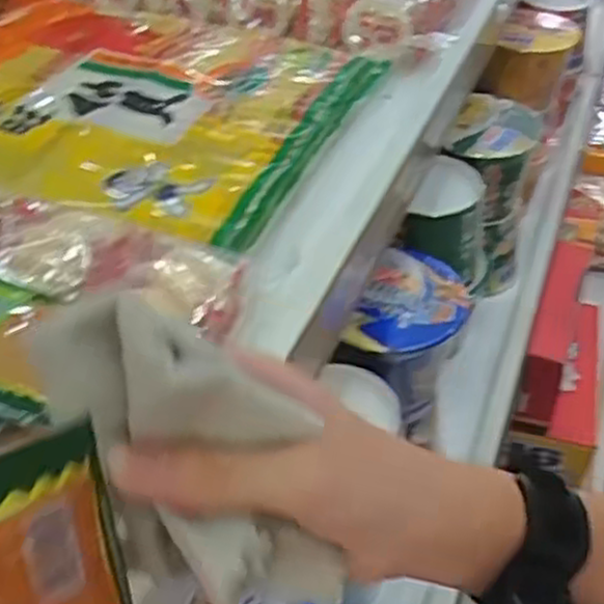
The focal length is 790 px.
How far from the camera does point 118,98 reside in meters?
0.720

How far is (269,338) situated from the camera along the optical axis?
20.96 inches

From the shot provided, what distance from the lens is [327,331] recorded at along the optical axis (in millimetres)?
668

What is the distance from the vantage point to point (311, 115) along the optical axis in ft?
2.358

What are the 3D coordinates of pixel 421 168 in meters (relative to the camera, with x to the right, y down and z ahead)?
(0.130, -0.145, 0.836)

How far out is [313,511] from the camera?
29.4 centimetres

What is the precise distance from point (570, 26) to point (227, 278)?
84.4cm

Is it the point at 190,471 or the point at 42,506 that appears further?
the point at 190,471

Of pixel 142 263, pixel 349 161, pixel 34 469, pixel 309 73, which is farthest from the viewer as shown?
pixel 309 73

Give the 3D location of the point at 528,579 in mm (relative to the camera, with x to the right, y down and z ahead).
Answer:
(95, 115, 334)

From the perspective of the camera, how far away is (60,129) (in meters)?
0.670

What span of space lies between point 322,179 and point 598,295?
1065mm

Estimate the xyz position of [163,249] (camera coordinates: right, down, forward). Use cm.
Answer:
(-9.1, -3.6, 53.1)

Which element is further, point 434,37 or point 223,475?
point 434,37

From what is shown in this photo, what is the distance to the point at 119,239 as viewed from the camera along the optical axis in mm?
536

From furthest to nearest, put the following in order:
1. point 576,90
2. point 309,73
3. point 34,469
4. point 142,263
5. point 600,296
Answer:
1. point 600,296
2. point 576,90
3. point 309,73
4. point 142,263
5. point 34,469

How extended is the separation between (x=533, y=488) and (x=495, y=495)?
0.024 metres

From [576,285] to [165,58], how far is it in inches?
26.96

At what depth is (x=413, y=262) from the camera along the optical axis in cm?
73.6

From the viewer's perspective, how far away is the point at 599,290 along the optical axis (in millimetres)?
1548

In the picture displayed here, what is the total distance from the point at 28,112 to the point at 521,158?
0.520 meters

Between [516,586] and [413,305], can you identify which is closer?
[516,586]

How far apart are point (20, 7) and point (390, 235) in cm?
52.3
